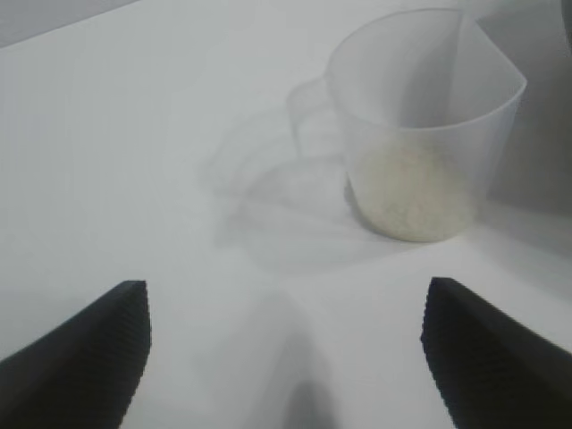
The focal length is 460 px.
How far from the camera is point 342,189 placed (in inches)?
9.62

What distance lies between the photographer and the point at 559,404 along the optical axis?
0.068 meters

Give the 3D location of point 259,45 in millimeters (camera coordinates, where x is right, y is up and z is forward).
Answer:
(-24, 116, 340)

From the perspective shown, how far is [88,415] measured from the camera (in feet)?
0.296

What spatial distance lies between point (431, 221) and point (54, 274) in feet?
0.646

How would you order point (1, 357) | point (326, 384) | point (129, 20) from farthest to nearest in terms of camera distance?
point (129, 20) → point (1, 357) → point (326, 384)

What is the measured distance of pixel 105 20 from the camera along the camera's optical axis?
409 mm

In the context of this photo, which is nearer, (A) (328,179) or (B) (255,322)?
(B) (255,322)

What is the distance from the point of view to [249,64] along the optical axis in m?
0.328

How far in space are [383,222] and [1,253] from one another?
217mm

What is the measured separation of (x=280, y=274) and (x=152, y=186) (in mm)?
104

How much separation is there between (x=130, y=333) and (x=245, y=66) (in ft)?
0.828

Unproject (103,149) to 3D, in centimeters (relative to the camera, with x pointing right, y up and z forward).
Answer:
(-12.4, 3.5, 30.5)

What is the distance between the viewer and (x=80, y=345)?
0.287 feet

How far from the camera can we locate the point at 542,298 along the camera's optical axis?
0.187 metres

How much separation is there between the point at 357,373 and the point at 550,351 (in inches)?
4.42

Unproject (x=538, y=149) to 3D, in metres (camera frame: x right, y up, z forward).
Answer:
(0.122, 0.026, 0.229)

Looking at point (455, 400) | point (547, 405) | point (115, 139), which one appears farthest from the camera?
point (115, 139)

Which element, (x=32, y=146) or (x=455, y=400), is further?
(x=32, y=146)

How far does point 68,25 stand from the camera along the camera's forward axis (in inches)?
16.42

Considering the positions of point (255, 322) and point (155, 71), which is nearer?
point (255, 322)

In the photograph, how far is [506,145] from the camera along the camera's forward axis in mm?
236

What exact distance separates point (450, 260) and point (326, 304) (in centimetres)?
5.8
